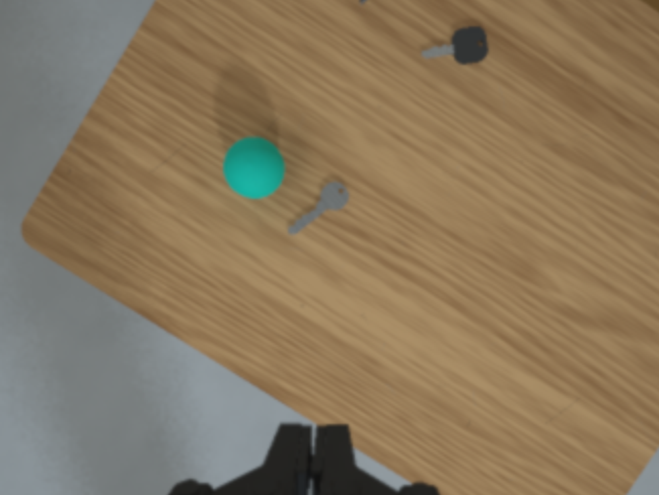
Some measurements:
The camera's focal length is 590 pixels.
What's the depth to the key @ (325, 203) (m)? Round it. Tell me briefly.
Answer:
The key @ (325, 203) sits about 0.41 metres away.
So how far away from us is the ball @ (254, 167) in this picture (m)? Round it. Tell me briefly.
Answer:
0.37 metres.
Could you estimate how far the spot at (266, 422) is from the camera (m)? Round it. Tell me briefly.
Answer:
The depth is 0.41 metres.
Need depth of the spot at (250, 203) from the camera. Give it in m. Round it. Tell me briefly.
Answer:
Around 0.41 metres.
The spot at (307, 264) is how far from the camera (m)? Round it. Tell me briefly.
Answer:
It's 0.41 metres away.
At what distance from the camera does the spot at (130, 207) appear (m)? Round it. Tell me briefly.
Answer:
About 0.41 metres.
